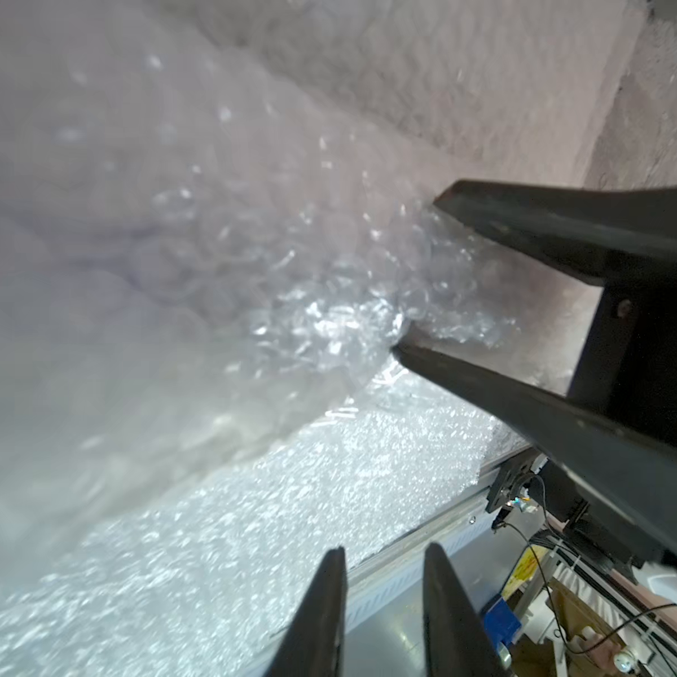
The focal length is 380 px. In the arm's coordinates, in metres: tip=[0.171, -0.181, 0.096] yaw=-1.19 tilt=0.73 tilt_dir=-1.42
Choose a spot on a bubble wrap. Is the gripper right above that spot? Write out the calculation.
Bubble wrap: at (121, 161)
Going straight down, the gripper lands at: (246, 391)
Error right in the picture ≈ -0.015 m
Error up in the picture ≈ 0.078 m
Picture right, in the arm's axes = (cos(yaw), sin(yaw)) = (cos(-1.19), sin(-1.19)) = (0.372, -0.928)
Picture up, in the arm's axes = (-sin(yaw), cos(yaw)) = (0.928, 0.372)
Move = error right × picture right + error up × picture up = -0.015 × (0.372, -0.928) + 0.078 × (0.928, 0.372) = (0.067, 0.043) m
Goal = tip + move = (0.171, -0.181) + (0.067, 0.043) = (0.238, -0.138) m
Distance to move = √(0.067² + 0.043²) = 0.080 m
Lined up (within 0.02 m)? 0.080 ≥ 0.02, so no
